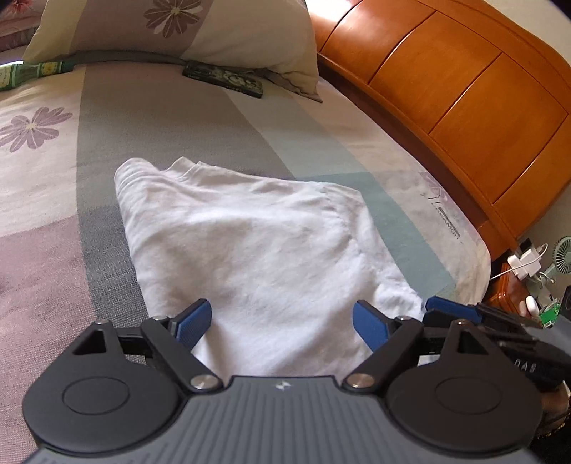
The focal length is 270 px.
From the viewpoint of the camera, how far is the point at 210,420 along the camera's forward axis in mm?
48

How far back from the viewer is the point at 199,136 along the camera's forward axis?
0.967 ft

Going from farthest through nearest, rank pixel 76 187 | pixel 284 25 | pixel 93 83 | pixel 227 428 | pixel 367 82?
pixel 367 82
pixel 284 25
pixel 93 83
pixel 76 187
pixel 227 428

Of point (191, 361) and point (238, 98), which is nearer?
point (191, 361)

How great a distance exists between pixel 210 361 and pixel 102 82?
1.377 ft

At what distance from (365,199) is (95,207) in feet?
1.089

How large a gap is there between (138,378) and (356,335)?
0.577ft

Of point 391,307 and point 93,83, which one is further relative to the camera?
point 93,83

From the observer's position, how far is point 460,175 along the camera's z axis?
555mm

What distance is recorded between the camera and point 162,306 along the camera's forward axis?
14.2cm

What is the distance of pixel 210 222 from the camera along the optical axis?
0.614 feet

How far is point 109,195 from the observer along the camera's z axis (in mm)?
193

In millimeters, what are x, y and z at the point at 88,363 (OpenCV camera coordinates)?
(-58, 36, 57)

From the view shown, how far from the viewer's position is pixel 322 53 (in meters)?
0.793

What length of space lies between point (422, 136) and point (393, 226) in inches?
17.01

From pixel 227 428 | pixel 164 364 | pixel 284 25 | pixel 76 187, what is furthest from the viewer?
pixel 284 25

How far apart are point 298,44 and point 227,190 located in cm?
46.9

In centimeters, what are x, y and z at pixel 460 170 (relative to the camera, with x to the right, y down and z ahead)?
(45.6, -18.0, 55.4)

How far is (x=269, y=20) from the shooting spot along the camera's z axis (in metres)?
0.417

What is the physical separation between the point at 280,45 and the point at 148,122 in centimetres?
36.8

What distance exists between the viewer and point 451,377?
55 mm

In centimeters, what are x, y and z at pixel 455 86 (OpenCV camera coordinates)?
(47.5, -42.4, 52.1)

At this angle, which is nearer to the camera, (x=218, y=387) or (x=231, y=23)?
(x=218, y=387)
